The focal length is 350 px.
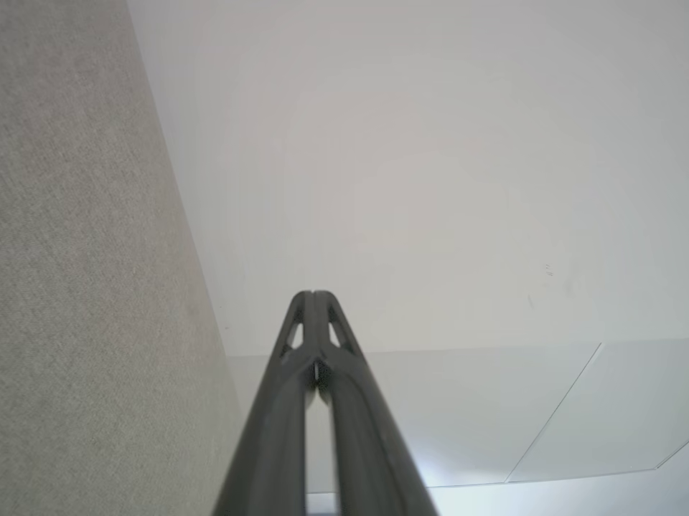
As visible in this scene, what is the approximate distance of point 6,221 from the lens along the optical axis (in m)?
0.141

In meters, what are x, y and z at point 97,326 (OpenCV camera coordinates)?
(-0.152, 0.042, 0.203)

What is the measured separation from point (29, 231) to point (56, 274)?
2.7cm

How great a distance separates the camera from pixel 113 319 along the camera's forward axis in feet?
0.722

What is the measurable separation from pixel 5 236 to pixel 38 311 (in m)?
0.040

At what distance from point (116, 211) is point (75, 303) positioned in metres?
0.071

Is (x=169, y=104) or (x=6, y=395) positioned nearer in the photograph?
(x=6, y=395)

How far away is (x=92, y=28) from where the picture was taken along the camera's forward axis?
0.675ft

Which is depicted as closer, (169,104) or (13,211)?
(13,211)

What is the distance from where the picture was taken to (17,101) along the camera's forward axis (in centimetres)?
14.7

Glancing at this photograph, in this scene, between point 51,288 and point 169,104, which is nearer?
point 51,288

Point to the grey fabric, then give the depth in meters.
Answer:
(1, 287), 0.139 meters

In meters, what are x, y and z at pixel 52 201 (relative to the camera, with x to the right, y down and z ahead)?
(-0.153, -0.030, 0.167)

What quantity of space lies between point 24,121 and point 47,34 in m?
0.057

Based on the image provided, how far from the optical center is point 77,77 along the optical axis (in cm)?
18.9

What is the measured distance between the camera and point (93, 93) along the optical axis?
0.204 meters

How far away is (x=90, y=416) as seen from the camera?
19.5 centimetres

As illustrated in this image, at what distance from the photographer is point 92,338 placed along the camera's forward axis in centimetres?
19.9
